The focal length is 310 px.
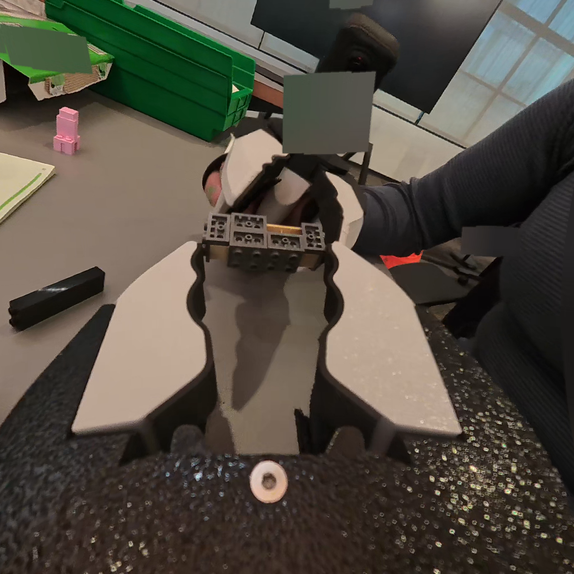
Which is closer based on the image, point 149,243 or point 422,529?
point 422,529

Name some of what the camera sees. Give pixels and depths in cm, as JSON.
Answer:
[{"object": "grey counter", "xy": [135, 208], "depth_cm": 27.1}, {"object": "loose black bar", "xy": [56, 298], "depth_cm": 16.0}]

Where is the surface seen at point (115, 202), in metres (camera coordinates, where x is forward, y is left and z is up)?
(0.266, 0.158, 0.079)

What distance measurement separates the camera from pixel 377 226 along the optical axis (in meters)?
0.38

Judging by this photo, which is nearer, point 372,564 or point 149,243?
point 372,564

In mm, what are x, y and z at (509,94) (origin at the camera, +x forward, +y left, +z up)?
(3881, -2716, 2419)

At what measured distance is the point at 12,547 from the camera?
0.05 metres

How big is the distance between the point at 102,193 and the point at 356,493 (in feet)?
1.01

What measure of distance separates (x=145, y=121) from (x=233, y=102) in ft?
0.46

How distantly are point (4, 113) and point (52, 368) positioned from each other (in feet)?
1.29

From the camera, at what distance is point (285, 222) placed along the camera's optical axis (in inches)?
9.28

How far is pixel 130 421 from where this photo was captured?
0.06 metres

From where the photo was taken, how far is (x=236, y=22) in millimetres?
3144

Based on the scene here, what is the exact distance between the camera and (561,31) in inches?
139.45

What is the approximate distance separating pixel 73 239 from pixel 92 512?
220mm

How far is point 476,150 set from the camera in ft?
1.15

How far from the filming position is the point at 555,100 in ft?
0.96
